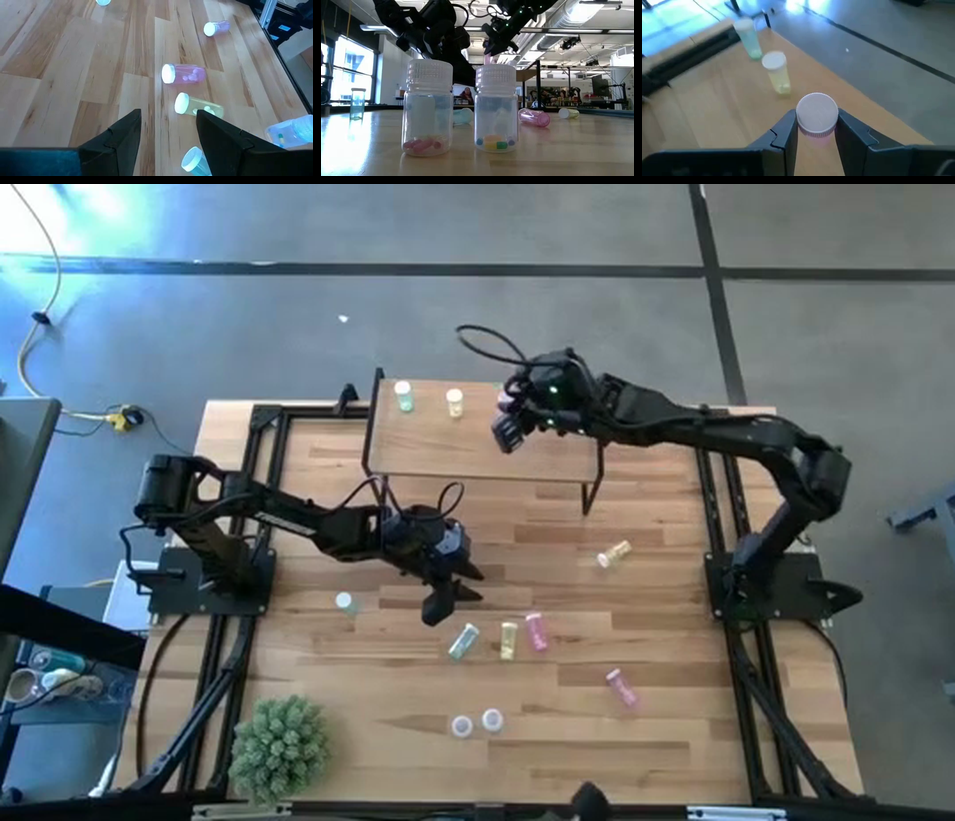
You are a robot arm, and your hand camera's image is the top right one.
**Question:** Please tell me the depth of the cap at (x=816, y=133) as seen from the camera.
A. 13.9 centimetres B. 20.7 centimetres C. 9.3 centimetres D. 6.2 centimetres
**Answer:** C

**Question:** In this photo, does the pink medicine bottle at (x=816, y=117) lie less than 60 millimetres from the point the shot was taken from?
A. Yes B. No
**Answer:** B

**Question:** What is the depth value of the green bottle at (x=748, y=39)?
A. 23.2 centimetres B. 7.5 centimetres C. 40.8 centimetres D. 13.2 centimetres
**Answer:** A

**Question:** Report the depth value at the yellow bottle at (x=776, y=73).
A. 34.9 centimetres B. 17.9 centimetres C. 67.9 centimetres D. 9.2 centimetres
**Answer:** B

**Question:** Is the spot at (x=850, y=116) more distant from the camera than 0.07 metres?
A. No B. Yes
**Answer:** B

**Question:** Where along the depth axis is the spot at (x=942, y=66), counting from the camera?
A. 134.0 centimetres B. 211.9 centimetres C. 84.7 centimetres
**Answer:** A

